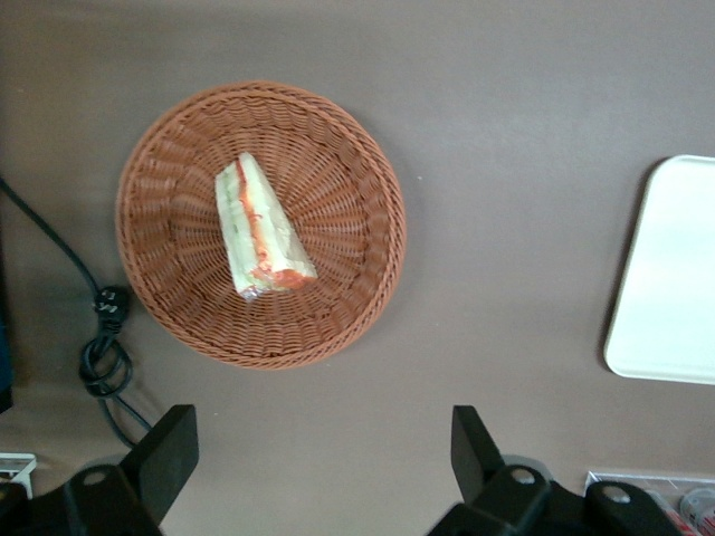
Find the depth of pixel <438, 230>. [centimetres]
49 centimetres.
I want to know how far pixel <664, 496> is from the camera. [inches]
23 inches.
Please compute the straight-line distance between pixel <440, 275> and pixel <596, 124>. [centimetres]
23 centimetres.
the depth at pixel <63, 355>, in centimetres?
53 centimetres.
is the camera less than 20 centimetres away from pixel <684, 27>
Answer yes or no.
No.
